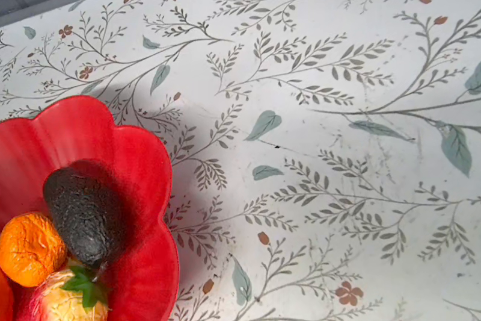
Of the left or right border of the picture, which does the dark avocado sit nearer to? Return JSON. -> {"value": "left"}
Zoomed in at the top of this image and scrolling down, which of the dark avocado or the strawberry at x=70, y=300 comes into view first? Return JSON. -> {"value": "the dark avocado"}
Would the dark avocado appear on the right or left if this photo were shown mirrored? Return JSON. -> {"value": "right"}
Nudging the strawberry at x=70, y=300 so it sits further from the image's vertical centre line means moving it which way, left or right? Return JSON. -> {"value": "left"}
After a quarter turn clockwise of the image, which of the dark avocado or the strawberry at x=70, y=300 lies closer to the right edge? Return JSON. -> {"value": "the dark avocado"}
